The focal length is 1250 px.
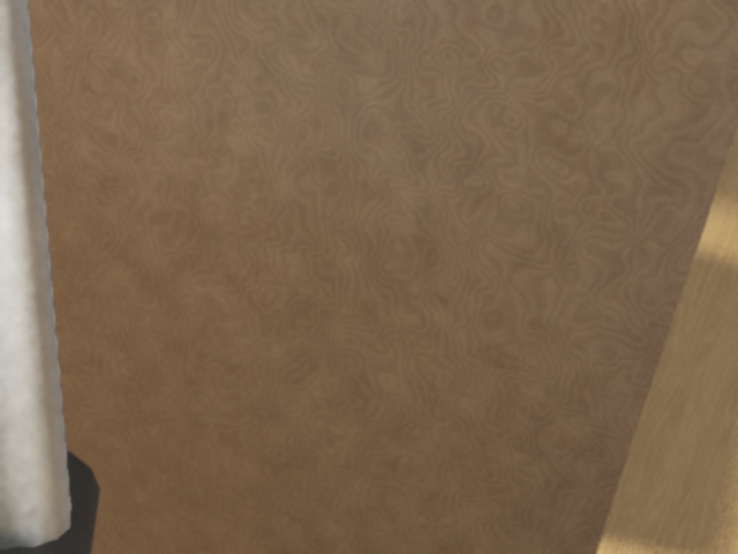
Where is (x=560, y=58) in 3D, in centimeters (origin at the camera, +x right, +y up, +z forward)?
(9.4, 10.7, 61.3)

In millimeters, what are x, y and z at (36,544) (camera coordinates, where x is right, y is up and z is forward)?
(-131, -105, 495)

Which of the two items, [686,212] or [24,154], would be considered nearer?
[24,154]

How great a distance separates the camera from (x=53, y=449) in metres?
0.48

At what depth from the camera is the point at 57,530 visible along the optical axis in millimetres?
502

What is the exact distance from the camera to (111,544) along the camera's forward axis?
1021mm

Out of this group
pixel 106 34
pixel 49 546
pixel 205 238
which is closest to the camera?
pixel 49 546

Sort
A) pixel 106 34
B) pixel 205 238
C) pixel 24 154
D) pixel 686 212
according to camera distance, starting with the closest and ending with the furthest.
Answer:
1. pixel 24 154
2. pixel 686 212
3. pixel 106 34
4. pixel 205 238

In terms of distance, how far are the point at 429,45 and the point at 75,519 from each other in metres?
0.29

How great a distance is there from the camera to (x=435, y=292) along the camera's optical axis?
729 mm

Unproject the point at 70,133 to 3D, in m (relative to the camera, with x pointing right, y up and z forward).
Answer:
(-0.186, 0.089, 0.780)

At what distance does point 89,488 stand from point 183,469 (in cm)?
38.8

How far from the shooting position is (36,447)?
46.5 centimetres

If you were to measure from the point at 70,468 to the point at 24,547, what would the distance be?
0.163 ft

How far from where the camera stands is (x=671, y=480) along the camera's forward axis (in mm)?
1607

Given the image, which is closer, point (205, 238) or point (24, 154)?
point (24, 154)

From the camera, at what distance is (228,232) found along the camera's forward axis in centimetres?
77.1

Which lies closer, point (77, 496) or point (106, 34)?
point (77, 496)

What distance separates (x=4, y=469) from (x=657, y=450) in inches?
51.19

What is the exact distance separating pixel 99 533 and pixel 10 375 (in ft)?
2.02

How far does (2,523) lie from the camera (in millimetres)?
480

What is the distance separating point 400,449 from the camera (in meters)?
0.82

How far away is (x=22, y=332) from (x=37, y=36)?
0.37 metres
